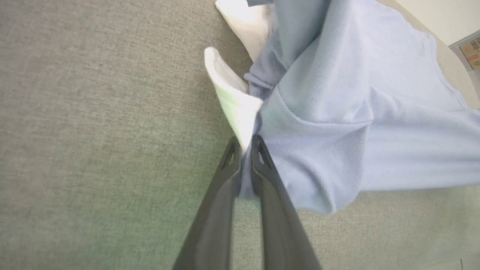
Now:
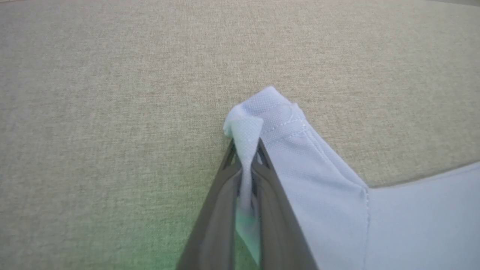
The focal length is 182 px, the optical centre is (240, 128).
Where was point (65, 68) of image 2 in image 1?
out of view
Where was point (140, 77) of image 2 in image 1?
out of view
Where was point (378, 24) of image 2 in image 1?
out of view
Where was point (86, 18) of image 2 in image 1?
out of view
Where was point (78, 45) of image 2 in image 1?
out of view
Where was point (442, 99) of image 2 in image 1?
out of view
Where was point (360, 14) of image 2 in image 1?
out of view
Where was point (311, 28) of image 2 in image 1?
out of view
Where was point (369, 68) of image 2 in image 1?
out of view
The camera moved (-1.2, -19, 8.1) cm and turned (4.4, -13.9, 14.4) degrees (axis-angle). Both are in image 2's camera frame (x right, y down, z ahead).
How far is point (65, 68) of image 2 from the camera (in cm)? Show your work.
In image 1: out of view, so can't triangulate
Depth ~ 12.0 cm
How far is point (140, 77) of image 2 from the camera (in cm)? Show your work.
In image 1: out of view, so can't triangulate
Depth ~ 12.0 cm
